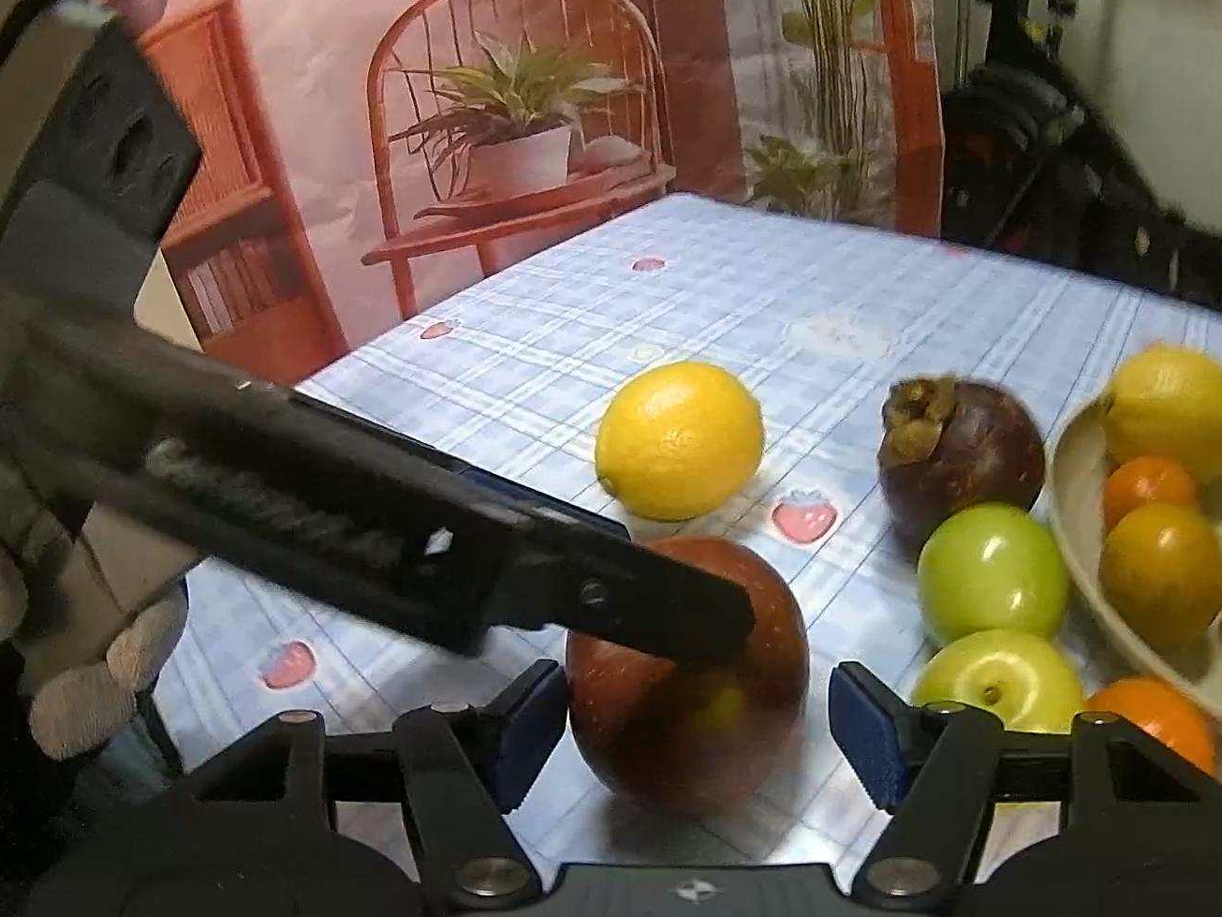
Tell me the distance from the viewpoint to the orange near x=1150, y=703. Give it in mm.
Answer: approximately 134 mm
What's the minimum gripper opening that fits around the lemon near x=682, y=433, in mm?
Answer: approximately 57 mm
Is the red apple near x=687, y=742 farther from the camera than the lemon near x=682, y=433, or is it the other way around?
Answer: the lemon
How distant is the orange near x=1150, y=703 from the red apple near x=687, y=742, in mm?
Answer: approximately 109 mm
